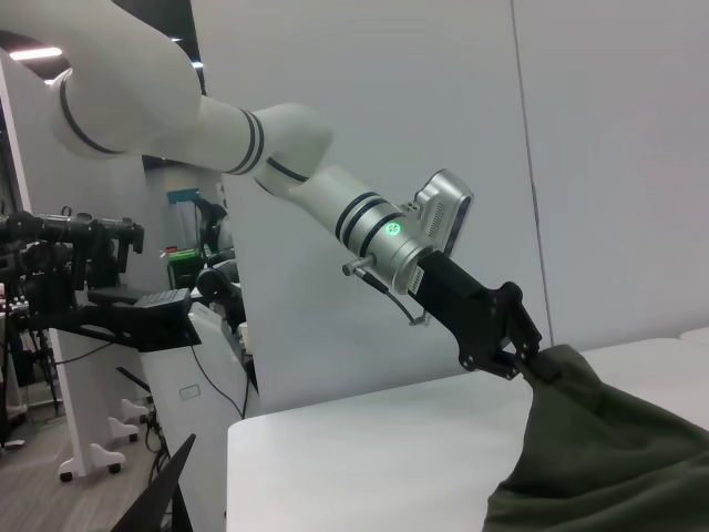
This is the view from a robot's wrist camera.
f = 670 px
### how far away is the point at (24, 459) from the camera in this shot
~130.7 in.

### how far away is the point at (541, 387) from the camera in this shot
~20.5 in.

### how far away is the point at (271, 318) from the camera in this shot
~33.2 in.

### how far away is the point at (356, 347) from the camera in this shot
~33.9 in.

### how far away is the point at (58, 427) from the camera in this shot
~149.2 in.

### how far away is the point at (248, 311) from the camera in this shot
~33.0 in.

